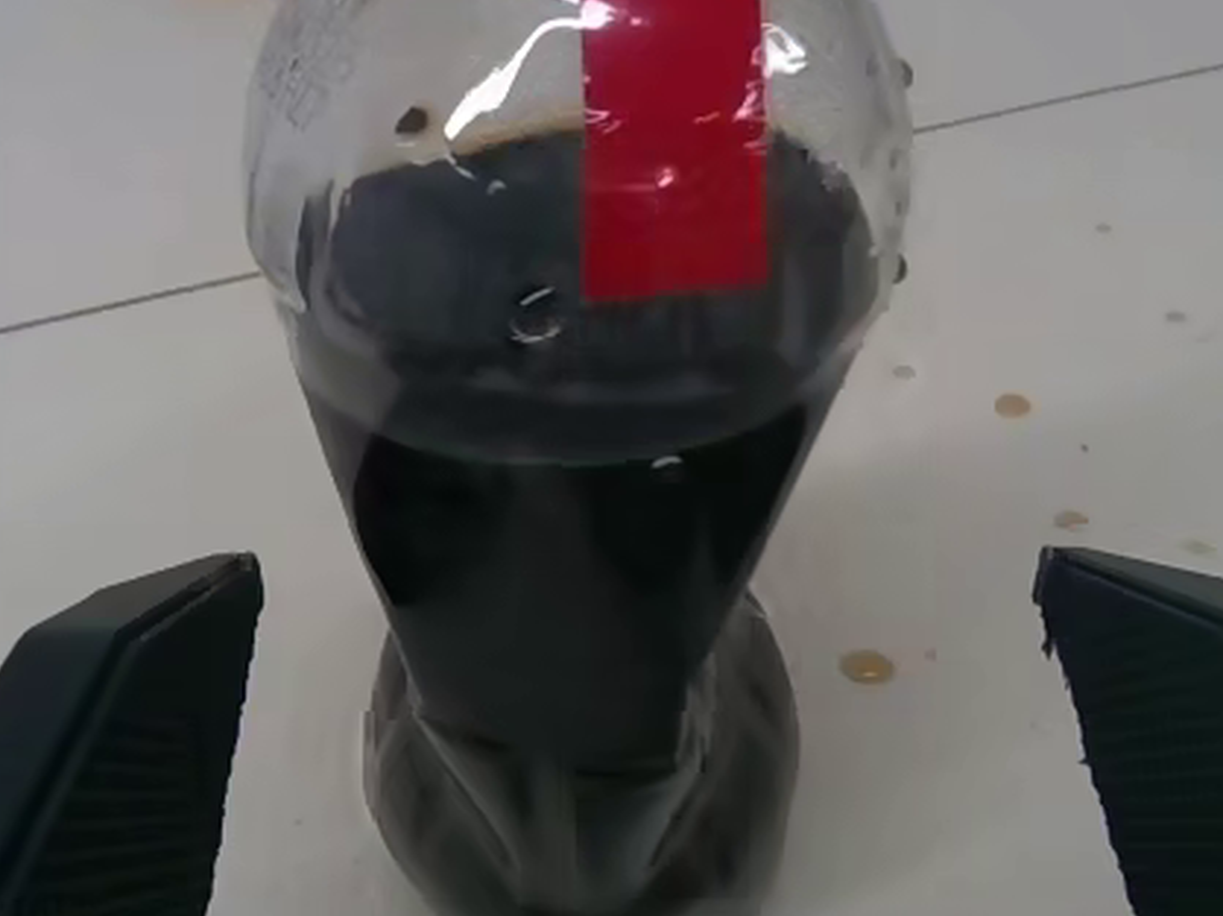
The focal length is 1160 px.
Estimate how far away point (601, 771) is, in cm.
10.8
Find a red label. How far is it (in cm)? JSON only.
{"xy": [668, 10], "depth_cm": 7.1}
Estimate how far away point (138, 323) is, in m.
0.259
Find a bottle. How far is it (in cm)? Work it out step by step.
Position in the image: (557, 419)
Opposite edges: (299, 374), (844, 374)
Size in pixels = 844 − 299 = 545 px
Actual size ≈ 3.9 cm
Depth = focal length × actual size ÷ size in pixels = 1160 × 3.9 ÷ 545 = 8.3 cm
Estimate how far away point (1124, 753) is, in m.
0.089
